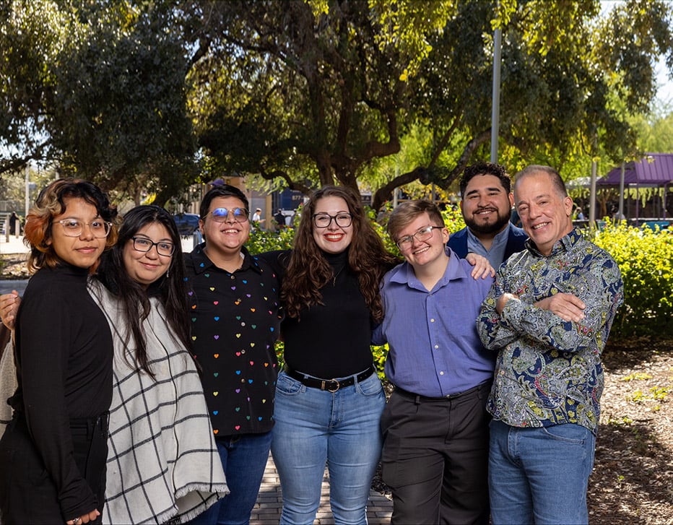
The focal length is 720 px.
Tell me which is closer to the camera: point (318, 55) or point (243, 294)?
point (243, 294)

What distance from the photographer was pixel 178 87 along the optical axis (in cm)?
1526

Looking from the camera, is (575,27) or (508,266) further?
(575,27)

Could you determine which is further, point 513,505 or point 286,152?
point 286,152

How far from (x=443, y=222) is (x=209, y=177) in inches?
605

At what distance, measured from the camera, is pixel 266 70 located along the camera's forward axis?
687 inches

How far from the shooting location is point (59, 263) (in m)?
2.49

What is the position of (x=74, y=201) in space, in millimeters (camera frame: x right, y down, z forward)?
(-918, -212, 2520)

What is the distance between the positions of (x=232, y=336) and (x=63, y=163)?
1471 cm

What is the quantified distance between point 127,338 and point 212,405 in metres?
0.56

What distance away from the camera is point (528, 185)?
3.01 metres

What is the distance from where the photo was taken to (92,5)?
14961 mm

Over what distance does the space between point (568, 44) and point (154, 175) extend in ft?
35.3

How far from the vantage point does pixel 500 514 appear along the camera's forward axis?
9.87ft

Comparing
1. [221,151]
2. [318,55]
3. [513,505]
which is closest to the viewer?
[513,505]

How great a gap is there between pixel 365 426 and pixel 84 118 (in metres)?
12.8

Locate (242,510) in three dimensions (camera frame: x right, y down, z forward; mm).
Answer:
(-429, 1128, 3281)

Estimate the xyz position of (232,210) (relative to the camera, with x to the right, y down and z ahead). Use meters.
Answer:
(-0.48, -0.24, 3.30)

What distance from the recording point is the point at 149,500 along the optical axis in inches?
106

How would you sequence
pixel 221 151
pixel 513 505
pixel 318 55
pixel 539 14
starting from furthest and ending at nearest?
pixel 221 151 > pixel 318 55 > pixel 539 14 > pixel 513 505

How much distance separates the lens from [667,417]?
6.37 meters

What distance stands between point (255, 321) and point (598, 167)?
38613mm

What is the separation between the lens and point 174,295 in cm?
298
